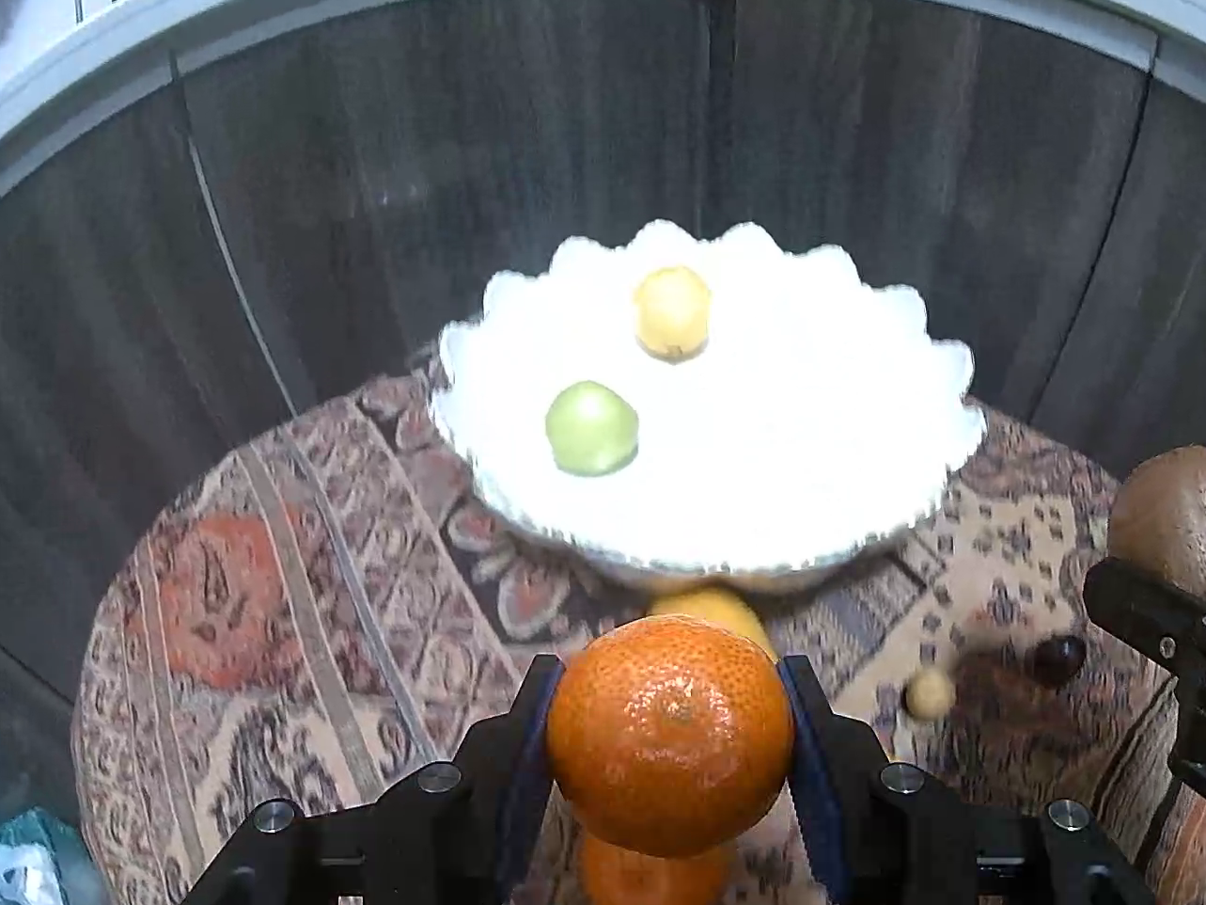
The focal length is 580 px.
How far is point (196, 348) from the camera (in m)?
0.30
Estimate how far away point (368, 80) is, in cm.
26.9
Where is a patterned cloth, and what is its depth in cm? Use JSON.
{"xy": [234, 683], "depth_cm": 22.1}
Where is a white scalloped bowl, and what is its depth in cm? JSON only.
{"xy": [819, 424], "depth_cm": 33.1}
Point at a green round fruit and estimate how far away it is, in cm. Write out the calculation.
Position in the image: (589, 424)
Endpoints: (591, 381), (591, 475)
Size in the image = 475 − 381 = 94 px
Physical size ≈ 4.7 cm
Depth = focal length × physical size / size in the image = 580 × 4.7 / 94 = 29.0 cm
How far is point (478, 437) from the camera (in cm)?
26.2
